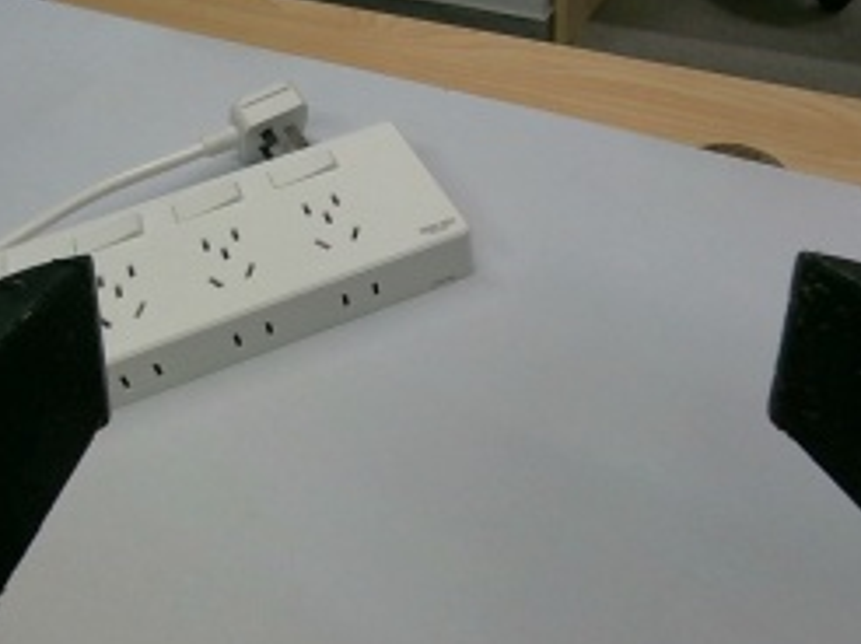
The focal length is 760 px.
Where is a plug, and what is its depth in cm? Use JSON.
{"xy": [271, 113], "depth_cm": 36.2}
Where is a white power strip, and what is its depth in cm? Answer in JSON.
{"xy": [313, 239], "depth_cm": 30.2}
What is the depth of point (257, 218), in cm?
31.6
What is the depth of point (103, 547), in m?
0.24
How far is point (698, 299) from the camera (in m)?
0.29
